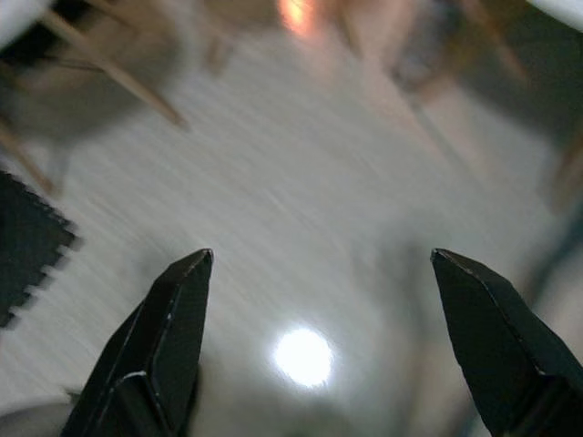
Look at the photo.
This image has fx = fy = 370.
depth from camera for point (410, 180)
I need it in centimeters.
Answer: It's about 83cm away.
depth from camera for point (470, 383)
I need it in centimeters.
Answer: It's about 9cm away.
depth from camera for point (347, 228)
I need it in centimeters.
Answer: It's about 81cm away.
